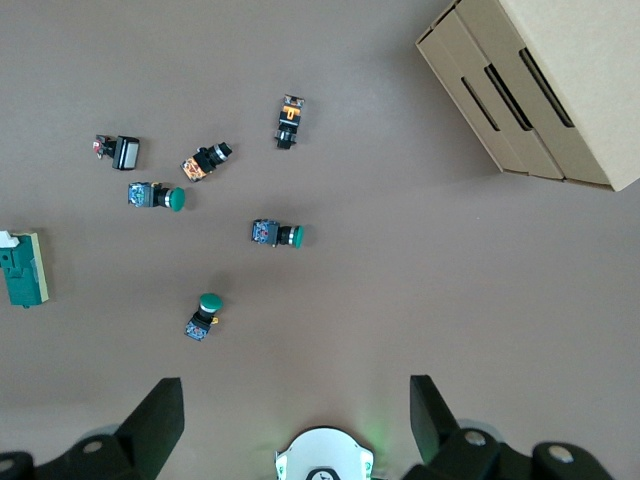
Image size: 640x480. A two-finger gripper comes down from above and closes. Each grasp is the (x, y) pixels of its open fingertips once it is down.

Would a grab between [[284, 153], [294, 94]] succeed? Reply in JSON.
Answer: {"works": true}

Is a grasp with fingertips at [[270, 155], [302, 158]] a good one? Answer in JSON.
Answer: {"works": false, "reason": "misses"}

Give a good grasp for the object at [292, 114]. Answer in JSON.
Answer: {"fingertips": [[273, 121], [306, 127]]}

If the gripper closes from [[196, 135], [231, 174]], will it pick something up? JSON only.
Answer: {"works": true}

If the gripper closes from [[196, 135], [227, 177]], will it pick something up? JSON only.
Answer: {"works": true}

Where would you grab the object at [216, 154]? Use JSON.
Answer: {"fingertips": [[197, 144], [221, 173]]}

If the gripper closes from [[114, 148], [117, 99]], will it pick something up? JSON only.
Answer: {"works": false, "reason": "finger_hits_object"}

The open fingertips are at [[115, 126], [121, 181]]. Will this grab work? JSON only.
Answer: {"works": true}

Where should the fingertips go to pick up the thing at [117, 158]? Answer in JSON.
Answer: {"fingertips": [[115, 131], [123, 176]]}

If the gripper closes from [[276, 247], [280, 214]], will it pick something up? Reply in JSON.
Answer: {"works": true}

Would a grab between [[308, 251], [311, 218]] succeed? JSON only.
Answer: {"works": false, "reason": "slips"}

